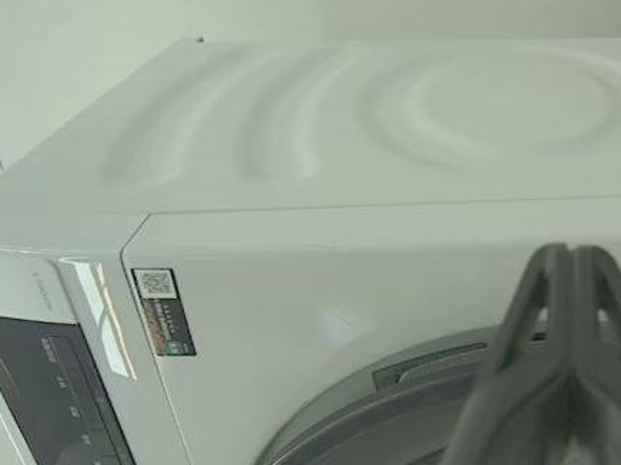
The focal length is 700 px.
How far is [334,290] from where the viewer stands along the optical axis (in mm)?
374

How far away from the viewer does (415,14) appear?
2.826 feet

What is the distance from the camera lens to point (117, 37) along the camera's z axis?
0.948 metres

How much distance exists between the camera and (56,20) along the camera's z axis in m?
0.950

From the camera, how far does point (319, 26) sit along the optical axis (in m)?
0.891

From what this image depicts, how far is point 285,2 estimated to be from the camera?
0.887 meters

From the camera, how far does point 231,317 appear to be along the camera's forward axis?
39.1 cm

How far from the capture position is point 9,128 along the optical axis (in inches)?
40.58
